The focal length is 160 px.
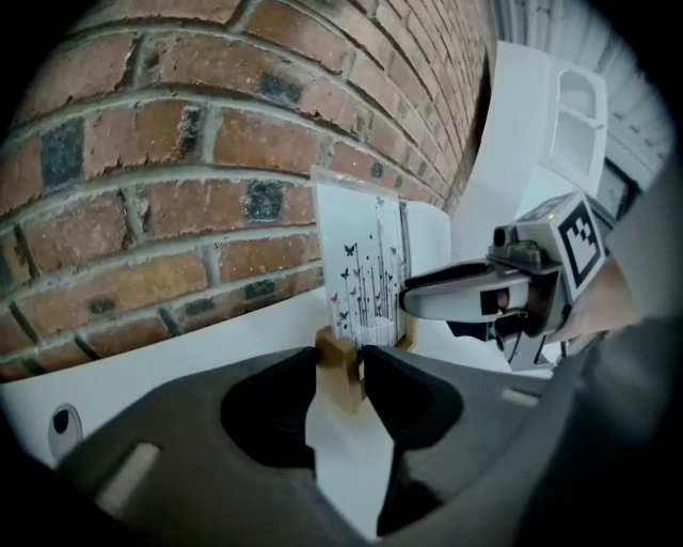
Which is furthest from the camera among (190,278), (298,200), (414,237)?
(414,237)

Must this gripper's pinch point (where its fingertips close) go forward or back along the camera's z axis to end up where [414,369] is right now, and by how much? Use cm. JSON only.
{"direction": "back", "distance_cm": 5.2}

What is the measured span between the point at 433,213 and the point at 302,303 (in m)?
0.461

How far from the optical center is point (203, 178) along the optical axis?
0.312 ft

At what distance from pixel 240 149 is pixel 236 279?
0.431 ft

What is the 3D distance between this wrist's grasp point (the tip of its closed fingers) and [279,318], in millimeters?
99

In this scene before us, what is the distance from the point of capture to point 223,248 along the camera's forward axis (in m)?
0.137

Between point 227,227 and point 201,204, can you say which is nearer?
point 201,204

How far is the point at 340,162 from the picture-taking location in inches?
7.04

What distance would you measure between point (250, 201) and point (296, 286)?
0.142 m

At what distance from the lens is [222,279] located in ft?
0.495

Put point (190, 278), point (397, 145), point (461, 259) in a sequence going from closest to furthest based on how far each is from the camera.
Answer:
point (190, 278) → point (397, 145) → point (461, 259)

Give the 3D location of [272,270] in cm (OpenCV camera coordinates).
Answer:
(-8.5, 0.0, 19.6)

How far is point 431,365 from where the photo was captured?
0.183 feet

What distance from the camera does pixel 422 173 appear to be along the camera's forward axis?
1.121ft

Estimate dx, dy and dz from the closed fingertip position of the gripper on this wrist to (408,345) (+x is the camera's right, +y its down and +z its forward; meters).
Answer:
(0.058, 0.019, 0.031)

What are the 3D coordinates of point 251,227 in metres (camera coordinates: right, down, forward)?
(-0.089, -0.045, 0.148)

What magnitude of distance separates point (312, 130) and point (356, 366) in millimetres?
210

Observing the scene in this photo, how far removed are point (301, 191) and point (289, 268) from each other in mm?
101

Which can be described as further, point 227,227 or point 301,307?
point 301,307

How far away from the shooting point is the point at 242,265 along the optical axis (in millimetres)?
162

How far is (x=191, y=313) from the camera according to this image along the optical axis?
13.8 cm

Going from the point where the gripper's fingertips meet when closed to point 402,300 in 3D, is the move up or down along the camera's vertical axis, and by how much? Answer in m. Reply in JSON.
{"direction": "up", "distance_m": 0.028}

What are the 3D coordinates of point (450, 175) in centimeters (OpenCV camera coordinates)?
(44.9, -38.7, 52.2)

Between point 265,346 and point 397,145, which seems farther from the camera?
point 397,145

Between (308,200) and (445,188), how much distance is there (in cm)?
65.0

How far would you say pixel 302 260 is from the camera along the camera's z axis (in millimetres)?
224
